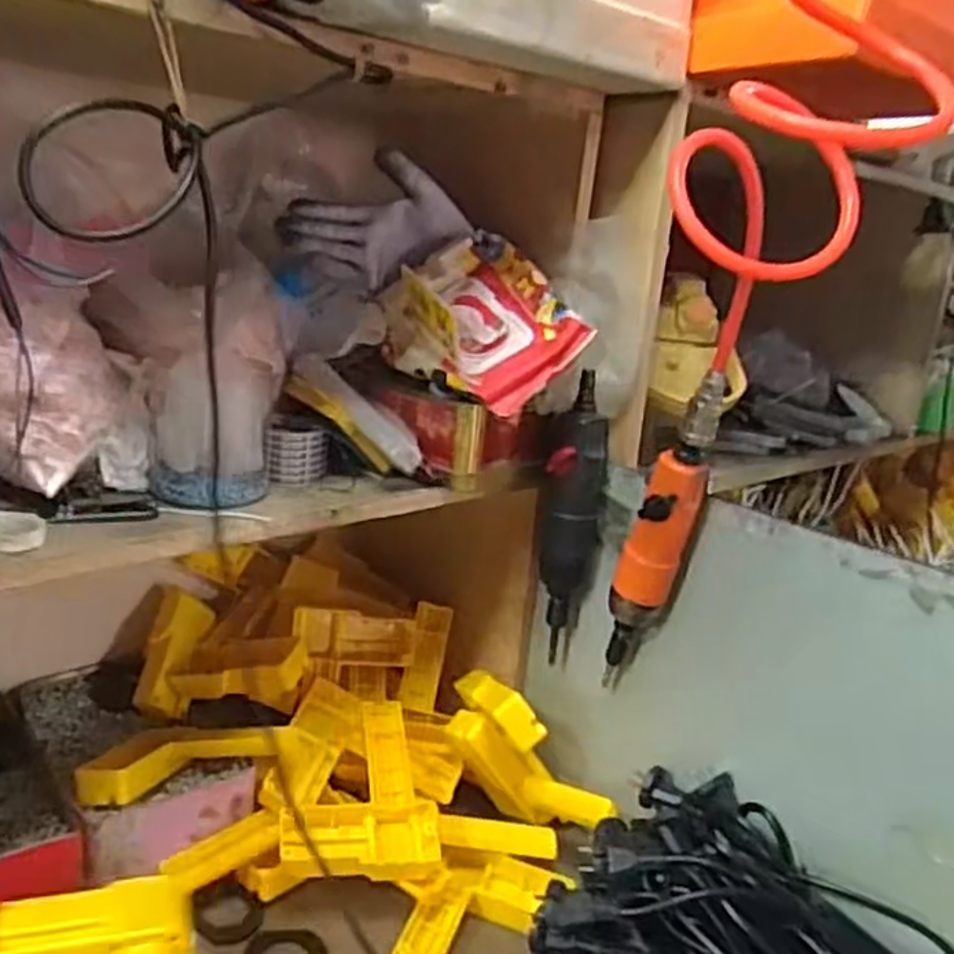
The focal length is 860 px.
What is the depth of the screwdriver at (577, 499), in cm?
69.1
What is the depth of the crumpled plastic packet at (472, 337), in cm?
65.2
